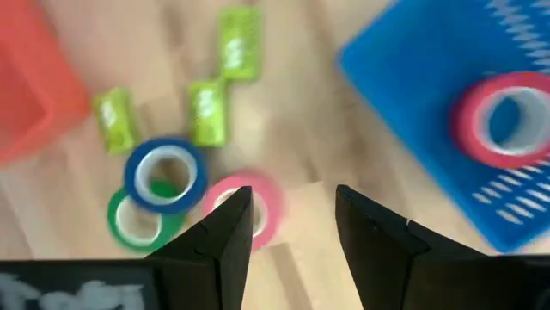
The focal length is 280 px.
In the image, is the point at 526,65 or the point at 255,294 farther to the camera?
the point at 255,294

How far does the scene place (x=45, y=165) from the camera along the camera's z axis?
0.273 m

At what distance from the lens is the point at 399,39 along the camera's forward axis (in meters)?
0.202

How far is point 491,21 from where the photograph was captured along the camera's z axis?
19.1 cm

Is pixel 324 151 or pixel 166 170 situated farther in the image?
pixel 166 170

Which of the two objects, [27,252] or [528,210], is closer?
[528,210]

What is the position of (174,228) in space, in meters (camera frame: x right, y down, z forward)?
(-0.086, 0.063, 0.240)

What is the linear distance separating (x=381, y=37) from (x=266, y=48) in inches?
3.38

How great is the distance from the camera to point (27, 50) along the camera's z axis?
0.661 ft

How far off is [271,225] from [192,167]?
82mm

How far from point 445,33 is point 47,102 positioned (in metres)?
0.285

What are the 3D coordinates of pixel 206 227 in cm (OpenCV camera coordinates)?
(-1.7, 1.9, 7.1)

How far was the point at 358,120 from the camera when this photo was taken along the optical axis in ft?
0.712

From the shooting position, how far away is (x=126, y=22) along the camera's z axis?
0.235 metres

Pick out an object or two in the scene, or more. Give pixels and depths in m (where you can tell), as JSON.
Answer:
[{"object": "green roll", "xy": [129, 219], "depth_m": 0.249}, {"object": "blue roll", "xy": [165, 176], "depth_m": 0.253}, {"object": "pink roll", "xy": [258, 211]}, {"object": "blue bin", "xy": [447, 102], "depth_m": 0.204}, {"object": "red tape roll", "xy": [508, 120], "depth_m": 0.197}]

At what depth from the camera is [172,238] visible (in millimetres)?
244

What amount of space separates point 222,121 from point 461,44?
7.25 inches

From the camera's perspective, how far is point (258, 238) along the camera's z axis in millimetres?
241
